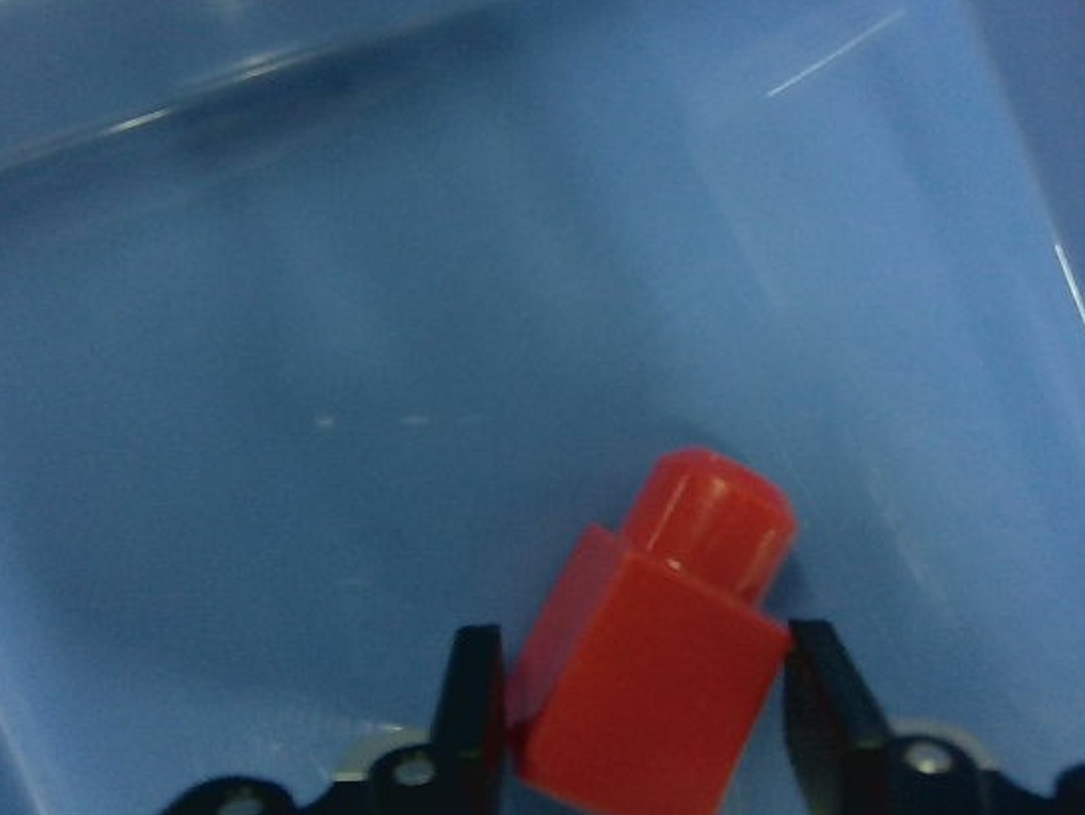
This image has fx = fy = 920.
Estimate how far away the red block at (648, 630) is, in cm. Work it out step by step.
Physical span ≈ 3.8 cm
Opposite edges: (554, 589), (771, 685)
Apparent span = √((771 - 554)² + (685 - 589)²) = 237 px
Distance = focal length · physical span / apparent span = 920 · 3.8 / 237 = 14.8 cm
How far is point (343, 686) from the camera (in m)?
0.16
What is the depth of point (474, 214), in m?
0.17
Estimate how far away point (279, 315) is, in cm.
16.0
